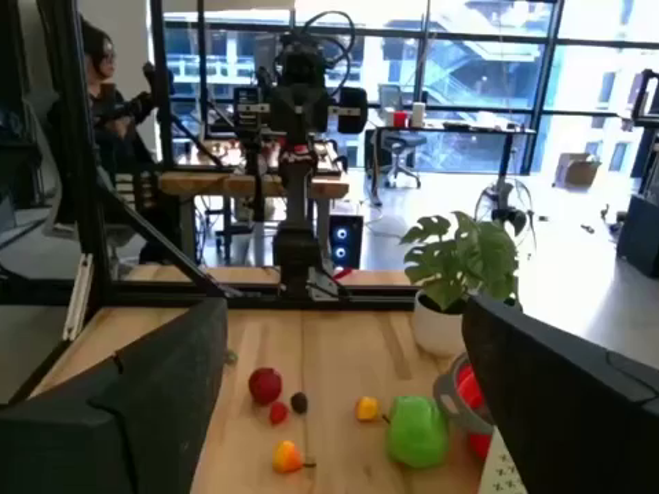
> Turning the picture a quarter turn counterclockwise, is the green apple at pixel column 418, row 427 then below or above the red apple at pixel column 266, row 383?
above
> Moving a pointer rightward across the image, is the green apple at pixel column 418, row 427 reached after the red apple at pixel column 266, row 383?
yes
